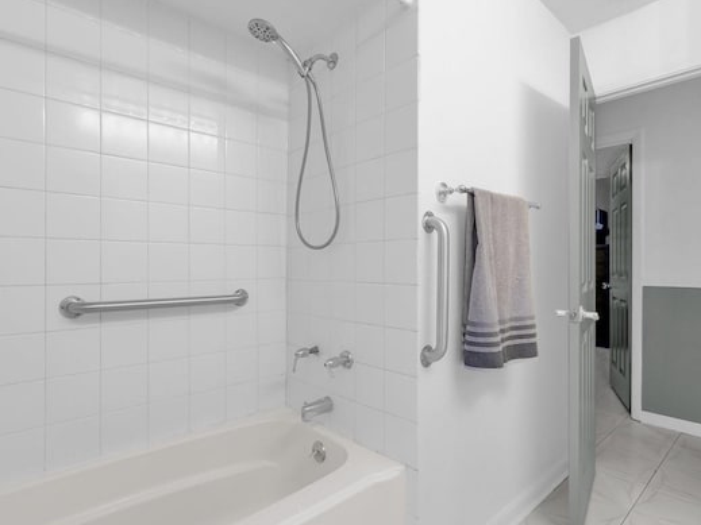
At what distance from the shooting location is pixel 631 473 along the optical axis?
7.11ft

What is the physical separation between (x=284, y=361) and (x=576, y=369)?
1.29 m

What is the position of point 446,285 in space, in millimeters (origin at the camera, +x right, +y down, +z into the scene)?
(316, 75, 1292)

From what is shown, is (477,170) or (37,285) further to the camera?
(477,170)

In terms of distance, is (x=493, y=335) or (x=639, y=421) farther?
(x=639, y=421)

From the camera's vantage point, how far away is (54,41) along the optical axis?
1328 millimetres

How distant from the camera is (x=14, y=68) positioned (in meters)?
1.26

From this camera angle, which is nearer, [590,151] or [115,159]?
[115,159]

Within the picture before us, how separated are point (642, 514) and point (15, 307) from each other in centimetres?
269

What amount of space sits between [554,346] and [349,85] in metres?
1.63

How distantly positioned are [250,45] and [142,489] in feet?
6.29

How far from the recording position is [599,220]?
5485 mm

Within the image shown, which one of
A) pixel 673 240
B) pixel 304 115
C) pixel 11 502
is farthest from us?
pixel 673 240

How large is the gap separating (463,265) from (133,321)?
1284 millimetres

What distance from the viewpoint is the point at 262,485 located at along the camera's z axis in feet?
5.48

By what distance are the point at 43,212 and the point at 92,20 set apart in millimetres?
723

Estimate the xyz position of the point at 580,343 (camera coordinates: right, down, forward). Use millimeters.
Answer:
(945, 333, 1620)

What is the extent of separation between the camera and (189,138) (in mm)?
1621

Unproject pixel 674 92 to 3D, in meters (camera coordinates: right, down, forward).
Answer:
(2.21, -1.16, 2.69)

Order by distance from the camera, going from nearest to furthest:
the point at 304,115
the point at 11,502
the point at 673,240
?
the point at 11,502 < the point at 304,115 < the point at 673,240

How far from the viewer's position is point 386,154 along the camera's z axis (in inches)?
55.1

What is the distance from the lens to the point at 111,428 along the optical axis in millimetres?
1446

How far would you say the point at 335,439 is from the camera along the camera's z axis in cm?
153
